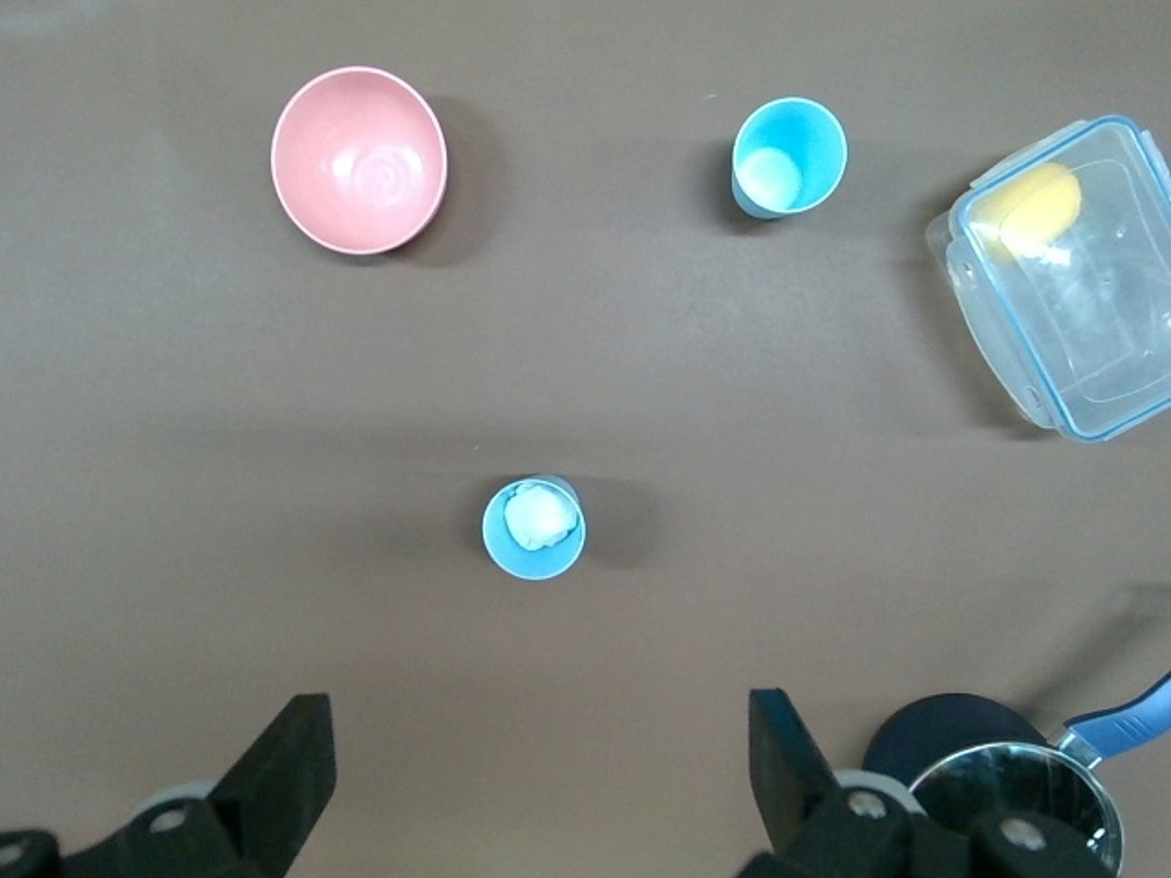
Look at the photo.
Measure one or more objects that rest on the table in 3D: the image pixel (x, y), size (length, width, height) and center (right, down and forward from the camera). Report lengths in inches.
1. blue cup: [789, 156], [3.2, 3.0, 2.7], [5.6, -8.1, 20.9] in
2. pink bowl: [359, 161], [5.2, 5.1, 1.8], [-6.8, -8.5, 22.0] in
3. blue cup: [546, 564], [3.2, 3.1, 1.6], [-1.6, 2.8, 23.3] in

